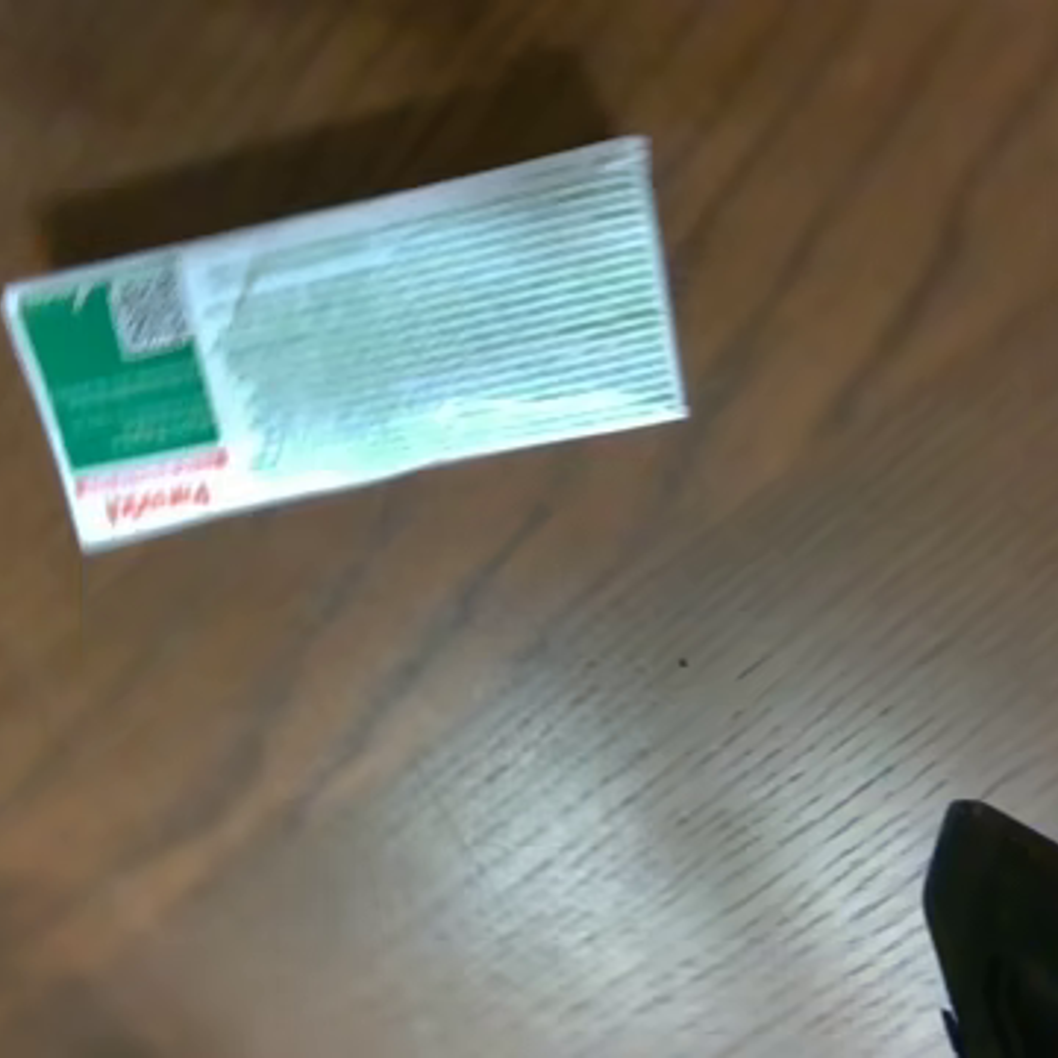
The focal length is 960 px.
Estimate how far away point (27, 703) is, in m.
0.23
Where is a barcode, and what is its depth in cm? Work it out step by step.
Pixel: (148, 295)
Edges: (138, 272), (158, 349)
Apparent size = sqrt((158 - 138)^2 + (349 - 272)^2) = 80 px
Real size: about 1.4 cm
Depth = focal length * real size / apparent size = 960 * 1.4 / 80 = 16.8 cm
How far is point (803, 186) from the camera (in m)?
0.18
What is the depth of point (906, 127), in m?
0.18
